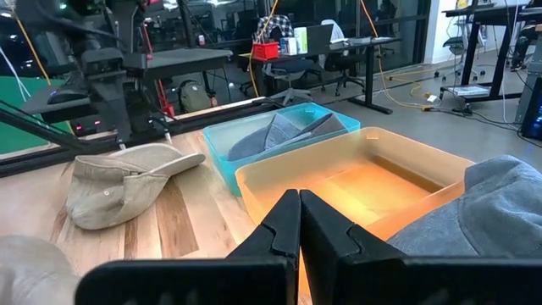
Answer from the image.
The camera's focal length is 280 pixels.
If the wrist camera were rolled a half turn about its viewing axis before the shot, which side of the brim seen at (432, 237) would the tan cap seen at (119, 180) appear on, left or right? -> right
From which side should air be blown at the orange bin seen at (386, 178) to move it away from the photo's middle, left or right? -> left
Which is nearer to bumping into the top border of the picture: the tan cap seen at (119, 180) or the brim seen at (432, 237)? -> the tan cap
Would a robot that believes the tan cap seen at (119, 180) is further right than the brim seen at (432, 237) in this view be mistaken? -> yes
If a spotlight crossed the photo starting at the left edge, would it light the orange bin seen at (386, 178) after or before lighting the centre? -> after
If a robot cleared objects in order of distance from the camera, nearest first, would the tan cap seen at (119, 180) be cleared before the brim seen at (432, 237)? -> no
